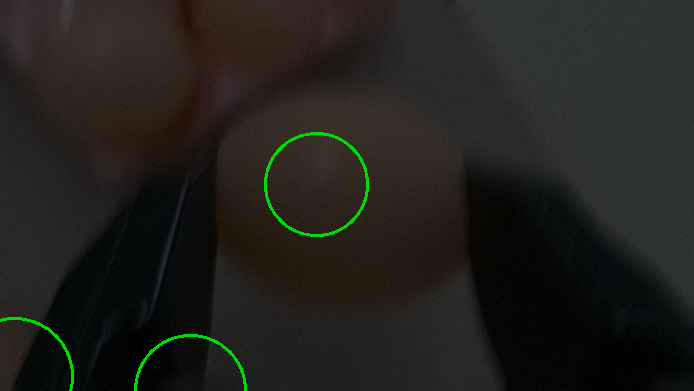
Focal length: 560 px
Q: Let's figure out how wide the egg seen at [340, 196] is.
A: 1.7 inches
